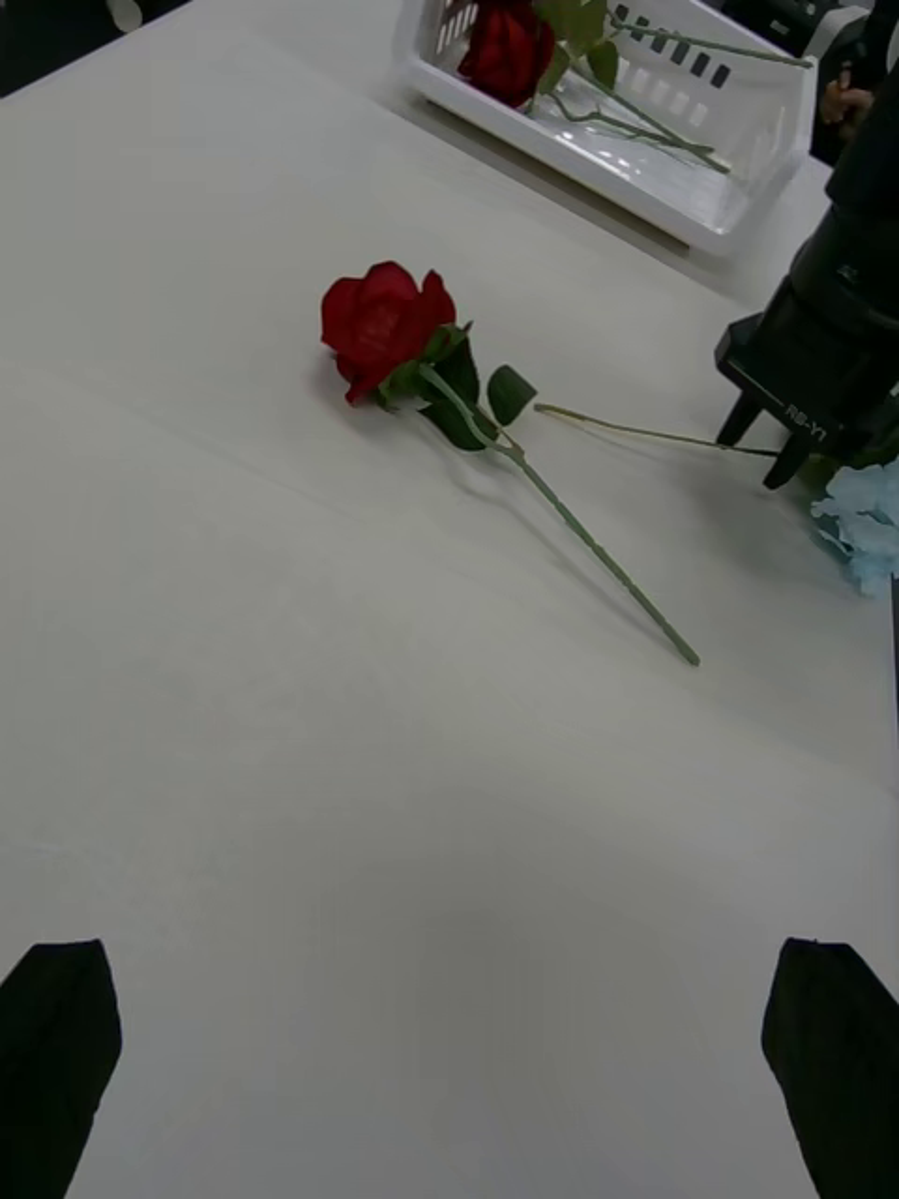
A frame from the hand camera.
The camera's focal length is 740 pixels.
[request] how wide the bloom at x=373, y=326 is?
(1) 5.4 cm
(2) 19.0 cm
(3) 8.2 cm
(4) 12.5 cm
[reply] 1
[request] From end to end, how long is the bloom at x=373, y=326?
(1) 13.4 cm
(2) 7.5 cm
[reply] 2
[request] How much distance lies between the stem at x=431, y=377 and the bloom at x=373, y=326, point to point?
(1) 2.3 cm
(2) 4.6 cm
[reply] 2
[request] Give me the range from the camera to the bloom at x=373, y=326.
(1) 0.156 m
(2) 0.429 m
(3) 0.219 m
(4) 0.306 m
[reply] 2
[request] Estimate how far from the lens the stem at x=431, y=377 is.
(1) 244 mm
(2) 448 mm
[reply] 2
